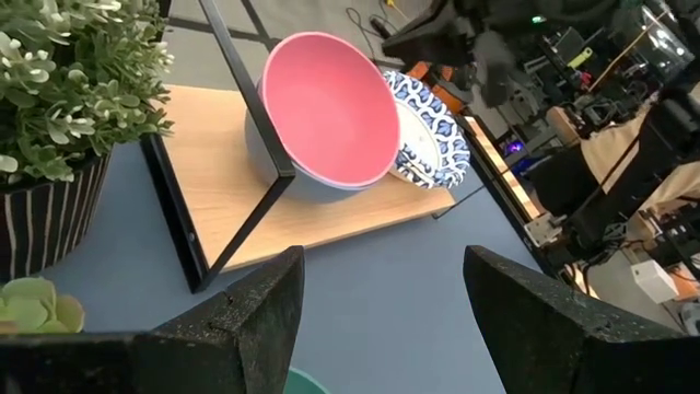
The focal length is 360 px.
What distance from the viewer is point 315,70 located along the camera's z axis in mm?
343

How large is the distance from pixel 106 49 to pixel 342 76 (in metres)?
0.225

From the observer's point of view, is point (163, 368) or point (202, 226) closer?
point (163, 368)

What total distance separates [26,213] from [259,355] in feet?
0.633

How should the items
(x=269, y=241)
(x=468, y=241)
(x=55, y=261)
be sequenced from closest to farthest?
(x=55, y=261)
(x=269, y=241)
(x=468, y=241)

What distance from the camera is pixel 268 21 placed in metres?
2.026

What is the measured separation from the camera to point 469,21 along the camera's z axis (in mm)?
312

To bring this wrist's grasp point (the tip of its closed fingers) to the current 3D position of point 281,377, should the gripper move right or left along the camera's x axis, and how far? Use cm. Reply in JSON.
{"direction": "left", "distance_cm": 2.7}

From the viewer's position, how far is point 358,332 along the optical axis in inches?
14.93

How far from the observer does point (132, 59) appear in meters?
0.168

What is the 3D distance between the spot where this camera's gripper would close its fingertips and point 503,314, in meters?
0.037

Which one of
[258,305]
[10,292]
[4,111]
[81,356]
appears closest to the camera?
[81,356]

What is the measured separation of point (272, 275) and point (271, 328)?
0.013 meters

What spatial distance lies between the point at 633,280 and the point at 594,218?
3137 mm

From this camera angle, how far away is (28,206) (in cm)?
17.9

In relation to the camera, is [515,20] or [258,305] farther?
[515,20]

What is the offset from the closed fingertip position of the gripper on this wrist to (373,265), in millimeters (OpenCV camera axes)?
(15, 62, 335)

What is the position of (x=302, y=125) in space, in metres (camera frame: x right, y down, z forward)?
(-0.048, -0.071, 0.336)

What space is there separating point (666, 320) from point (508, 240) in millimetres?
3124

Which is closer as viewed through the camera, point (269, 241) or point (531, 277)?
point (531, 277)

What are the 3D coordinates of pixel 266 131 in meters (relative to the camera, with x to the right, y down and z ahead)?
(-0.049, -0.038, 0.198)

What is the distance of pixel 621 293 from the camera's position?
271.3 centimetres

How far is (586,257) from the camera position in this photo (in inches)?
26.59

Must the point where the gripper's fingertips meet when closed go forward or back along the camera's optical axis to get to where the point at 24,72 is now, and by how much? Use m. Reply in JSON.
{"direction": "forward", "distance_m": 0.024}

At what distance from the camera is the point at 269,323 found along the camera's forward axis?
72 millimetres

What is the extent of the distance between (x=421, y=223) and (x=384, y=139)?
237 millimetres

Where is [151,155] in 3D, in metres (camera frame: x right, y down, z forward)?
(-0.199, -0.044, 0.346)
